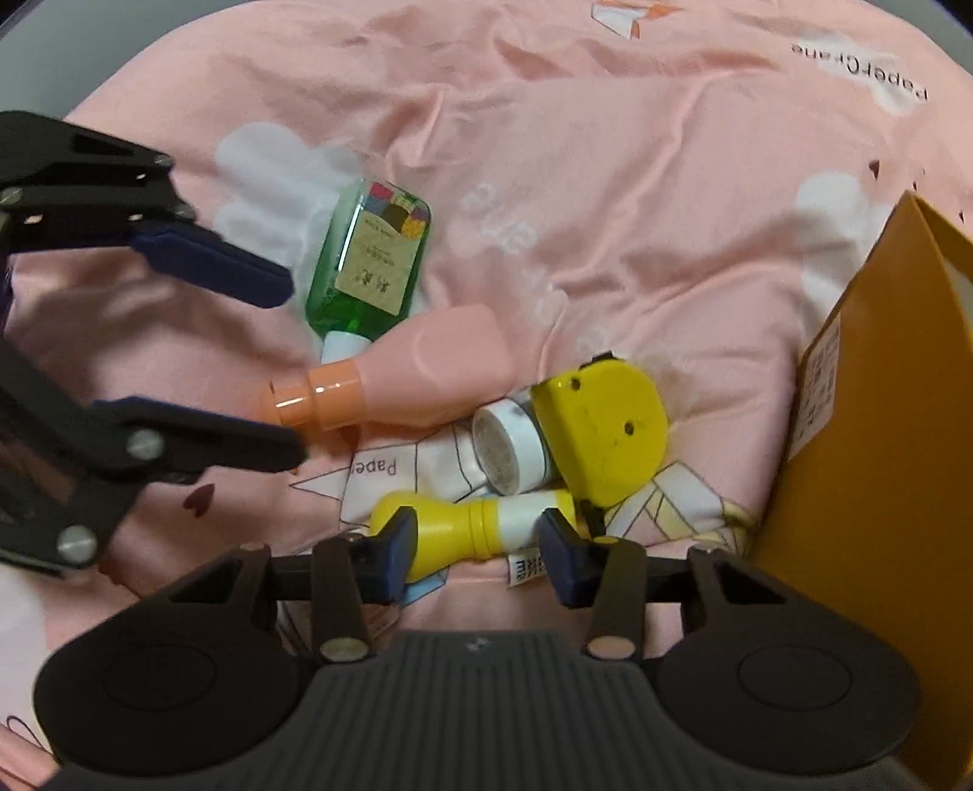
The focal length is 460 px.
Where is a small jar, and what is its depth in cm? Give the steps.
Pixel: (505, 451)
Edges: (494, 402), (527, 492)
Apparent size = sqrt((527 - 494)^2 + (492 - 402)^2) = 96 px
Real size: about 3.8 cm
Distance from the camera = focal length * real size / apparent size = 460 * 3.8 / 96 = 18.2 cm
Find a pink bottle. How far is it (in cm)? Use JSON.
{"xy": [438, 372], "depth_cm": 17.6}
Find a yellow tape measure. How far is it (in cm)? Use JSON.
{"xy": [599, 420], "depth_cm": 16.2}
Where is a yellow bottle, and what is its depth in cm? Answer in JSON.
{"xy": [469, 530], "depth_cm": 17.5}
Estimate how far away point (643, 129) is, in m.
0.215
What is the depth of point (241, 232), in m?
0.178
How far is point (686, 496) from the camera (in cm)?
15.7
